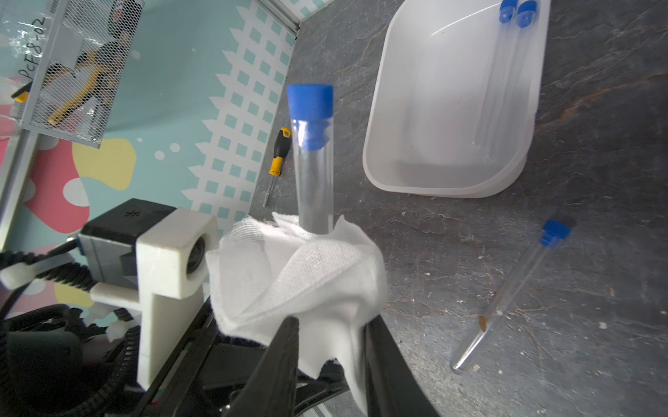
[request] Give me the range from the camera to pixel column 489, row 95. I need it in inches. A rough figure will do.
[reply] Depth: 10 inches.
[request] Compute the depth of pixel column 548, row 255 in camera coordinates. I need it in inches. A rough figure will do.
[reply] About 8 inches.
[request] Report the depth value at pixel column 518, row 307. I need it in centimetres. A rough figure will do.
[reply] That's 21 centimetres.
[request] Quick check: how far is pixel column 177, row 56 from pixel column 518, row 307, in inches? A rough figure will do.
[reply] 30 inches
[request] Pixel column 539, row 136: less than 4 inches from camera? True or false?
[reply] False.
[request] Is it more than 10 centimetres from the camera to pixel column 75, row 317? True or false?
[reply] True.
